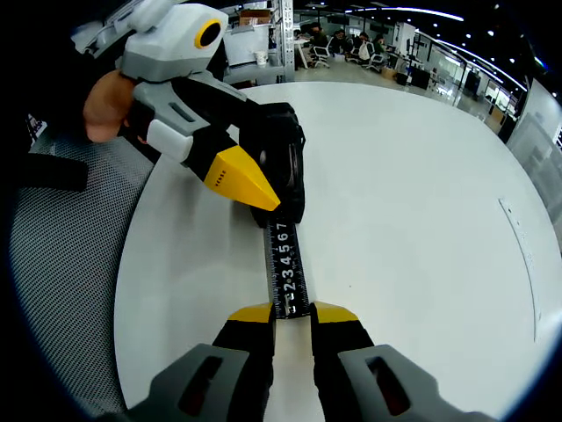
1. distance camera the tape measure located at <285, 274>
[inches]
4.9 in
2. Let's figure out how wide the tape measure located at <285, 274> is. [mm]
25 mm
